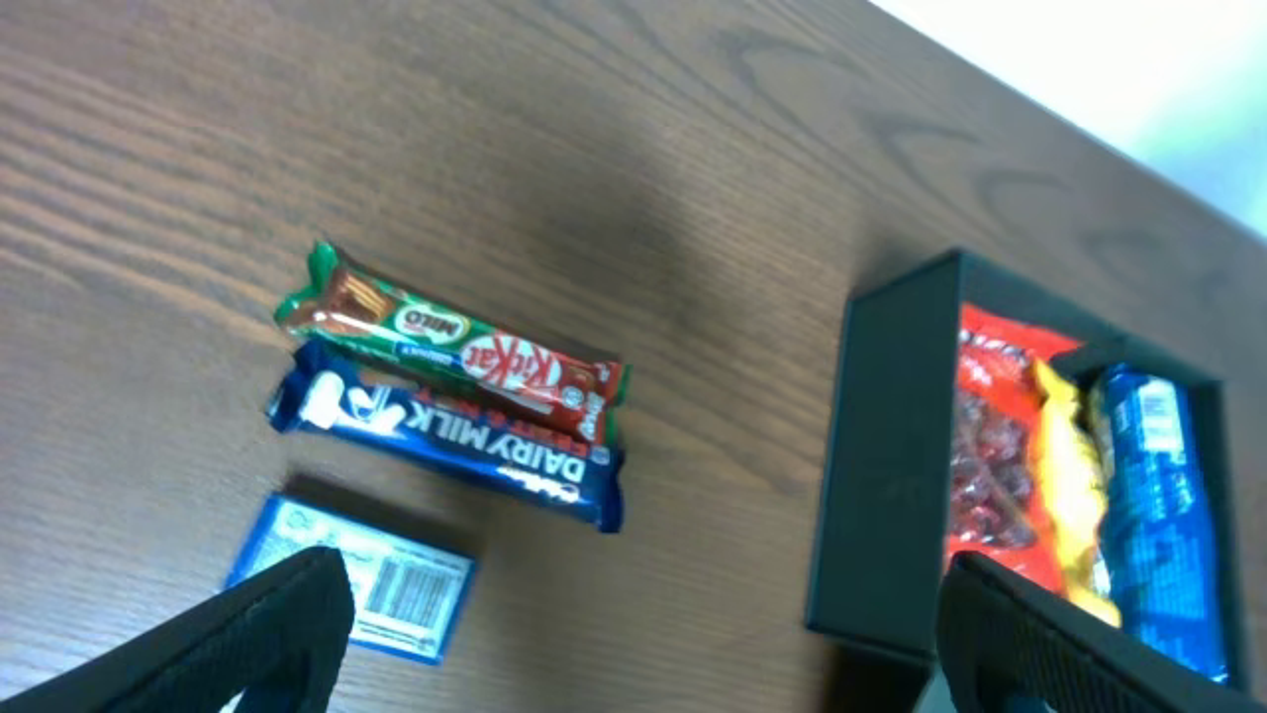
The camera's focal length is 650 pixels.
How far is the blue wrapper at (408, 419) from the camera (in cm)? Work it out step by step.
Physical span ≈ 13.5 cm
Endpoints: (283, 380), (617, 485)
Span in the image = sqrt((617 - 283)^2 + (485 - 380)^2) = 350 px
Depth = focal length * physical span / span in the image = 650 * 13.5 / 350 = 25.1 cm
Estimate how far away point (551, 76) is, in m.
0.329
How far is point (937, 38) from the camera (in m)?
0.464
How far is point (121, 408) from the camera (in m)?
0.226
